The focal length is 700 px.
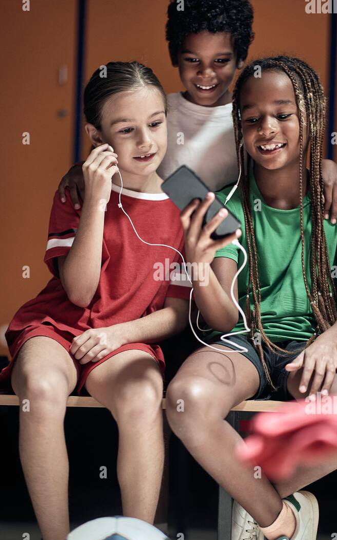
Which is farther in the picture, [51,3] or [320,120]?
[51,3]

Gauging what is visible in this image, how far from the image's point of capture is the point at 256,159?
4.67 ft

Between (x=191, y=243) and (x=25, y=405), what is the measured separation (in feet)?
1.26

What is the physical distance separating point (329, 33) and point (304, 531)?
5.77ft

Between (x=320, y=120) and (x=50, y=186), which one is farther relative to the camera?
(x=50, y=186)

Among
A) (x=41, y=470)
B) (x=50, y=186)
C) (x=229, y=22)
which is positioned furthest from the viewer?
(x=50, y=186)

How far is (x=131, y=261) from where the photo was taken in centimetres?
143

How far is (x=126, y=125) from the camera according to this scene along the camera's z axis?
55.6 inches

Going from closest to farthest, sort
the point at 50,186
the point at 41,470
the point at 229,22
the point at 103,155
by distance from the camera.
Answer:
the point at 41,470
the point at 103,155
the point at 229,22
the point at 50,186

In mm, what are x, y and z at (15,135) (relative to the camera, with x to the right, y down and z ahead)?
(-534, -469, 2485)

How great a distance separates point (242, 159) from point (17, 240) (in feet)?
3.91

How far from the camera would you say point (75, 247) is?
133 centimetres

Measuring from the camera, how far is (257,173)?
1.50 m

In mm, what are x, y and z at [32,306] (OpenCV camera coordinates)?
(-274, 75, 1417)

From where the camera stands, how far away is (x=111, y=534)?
91 cm

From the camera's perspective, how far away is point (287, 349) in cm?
134

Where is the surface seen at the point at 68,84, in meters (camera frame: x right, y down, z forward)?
(-0.35, -0.64, 2.47)

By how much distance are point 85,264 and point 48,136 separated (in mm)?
1273

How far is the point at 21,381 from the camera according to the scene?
118 cm

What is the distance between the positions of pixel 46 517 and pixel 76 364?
0.93 ft

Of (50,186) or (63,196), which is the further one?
(50,186)

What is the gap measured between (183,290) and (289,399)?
1.02ft

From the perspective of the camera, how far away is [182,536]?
75.2 inches
